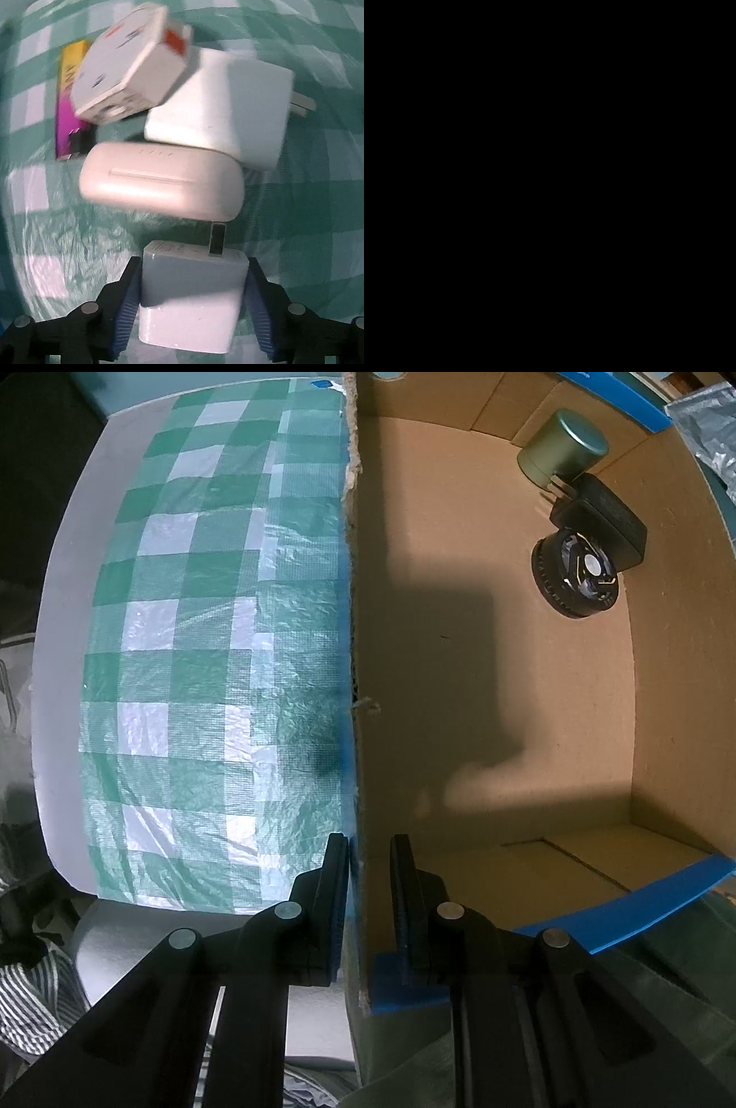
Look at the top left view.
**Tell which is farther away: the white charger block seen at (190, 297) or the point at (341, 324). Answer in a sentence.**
I'd go with the white charger block seen at (190, 297).

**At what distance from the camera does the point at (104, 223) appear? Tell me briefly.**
Maybe 121 mm.

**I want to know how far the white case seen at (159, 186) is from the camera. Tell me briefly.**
About 84 mm from the camera.

